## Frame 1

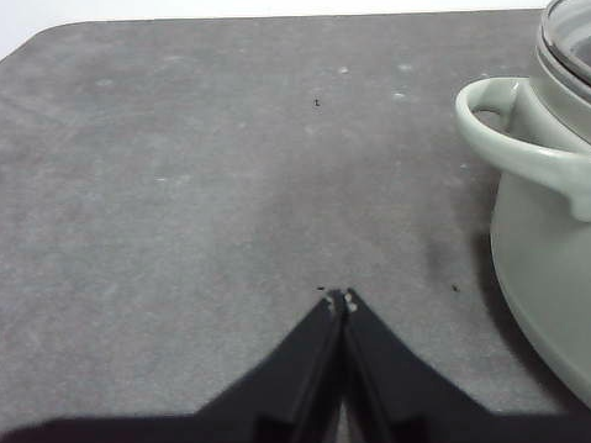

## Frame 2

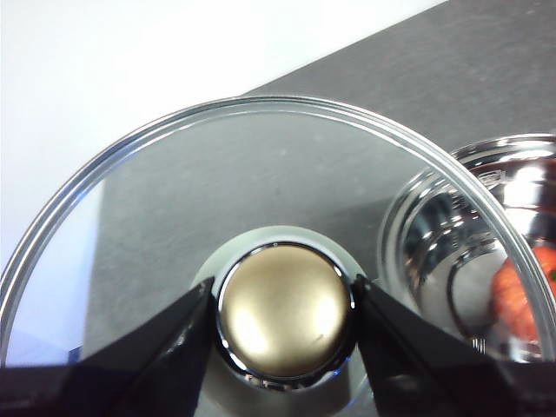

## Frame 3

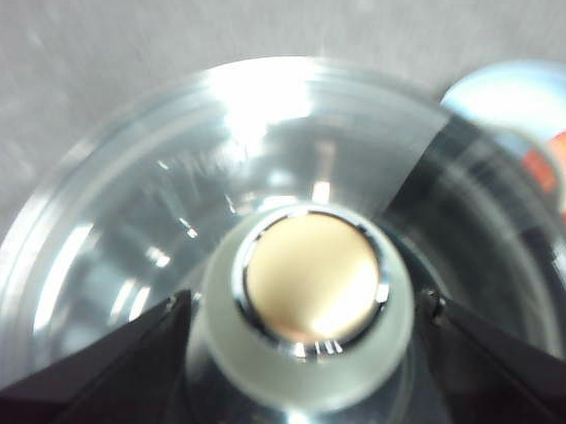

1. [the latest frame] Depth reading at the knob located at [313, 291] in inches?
5.2 inches
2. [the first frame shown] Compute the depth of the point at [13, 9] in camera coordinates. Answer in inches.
29.6 inches
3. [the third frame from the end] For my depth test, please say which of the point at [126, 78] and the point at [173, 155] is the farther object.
the point at [126, 78]
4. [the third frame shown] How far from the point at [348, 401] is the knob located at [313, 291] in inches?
1.7 inches
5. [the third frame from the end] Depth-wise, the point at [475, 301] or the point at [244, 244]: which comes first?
the point at [475, 301]
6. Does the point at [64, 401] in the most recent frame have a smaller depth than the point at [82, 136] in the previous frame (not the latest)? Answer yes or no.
yes
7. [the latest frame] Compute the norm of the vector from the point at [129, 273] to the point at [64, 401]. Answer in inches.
6.4 inches
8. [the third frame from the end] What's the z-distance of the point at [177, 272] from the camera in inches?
13.1 inches
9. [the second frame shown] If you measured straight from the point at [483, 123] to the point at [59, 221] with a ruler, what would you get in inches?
22.1 inches
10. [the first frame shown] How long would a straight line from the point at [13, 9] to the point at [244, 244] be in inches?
23.6 inches
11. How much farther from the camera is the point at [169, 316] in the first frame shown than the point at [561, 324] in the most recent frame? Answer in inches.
4.4 inches
